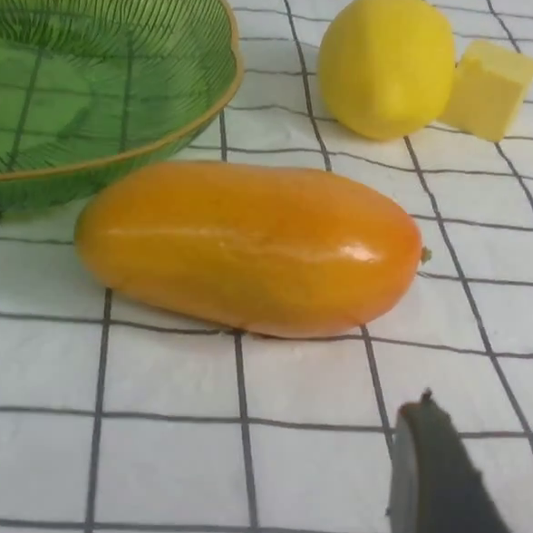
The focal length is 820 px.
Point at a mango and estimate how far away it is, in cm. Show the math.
Pixel: (247, 244)
Edges: (75, 235), (421, 262)
Apparent size = sqrt((421 - 75)**2 + (262 - 235)**2) = 347 px
True size ~ 11.6 cm
Distance from the camera = focal length * true size / apparent size = 820 * 11.6 / 347 = 27.4 cm
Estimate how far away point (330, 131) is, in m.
0.408
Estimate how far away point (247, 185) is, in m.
0.276
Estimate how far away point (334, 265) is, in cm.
26.5
